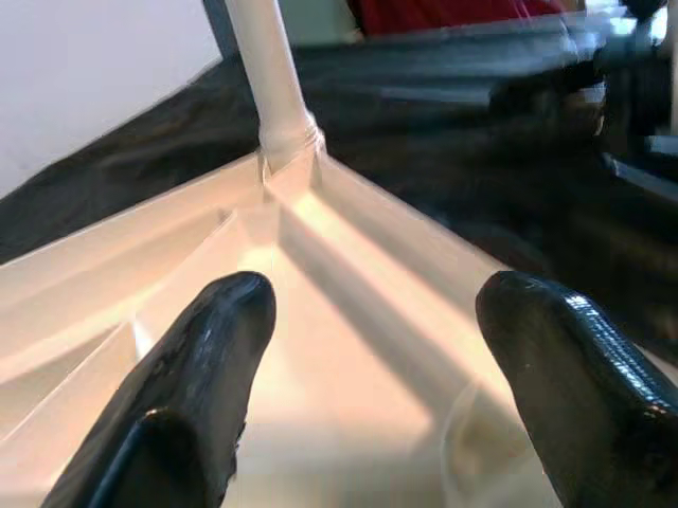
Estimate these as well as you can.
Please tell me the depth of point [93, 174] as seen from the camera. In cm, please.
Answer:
around 42cm
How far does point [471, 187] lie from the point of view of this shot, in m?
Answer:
around 0.28m
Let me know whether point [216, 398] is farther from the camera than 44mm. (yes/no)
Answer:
yes
